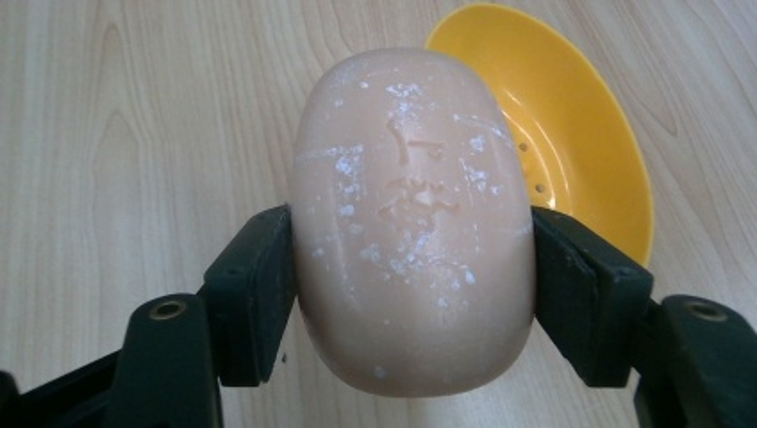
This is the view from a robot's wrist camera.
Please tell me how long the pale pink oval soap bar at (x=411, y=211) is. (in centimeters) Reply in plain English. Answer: The object referred to as the pale pink oval soap bar at (x=411, y=211) is roughly 7.5 centimetres long.
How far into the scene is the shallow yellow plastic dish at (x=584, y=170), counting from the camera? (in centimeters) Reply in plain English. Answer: The shallow yellow plastic dish at (x=584, y=170) sits 15.6 centimetres from the camera.
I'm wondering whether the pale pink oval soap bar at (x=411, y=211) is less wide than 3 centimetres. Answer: nope
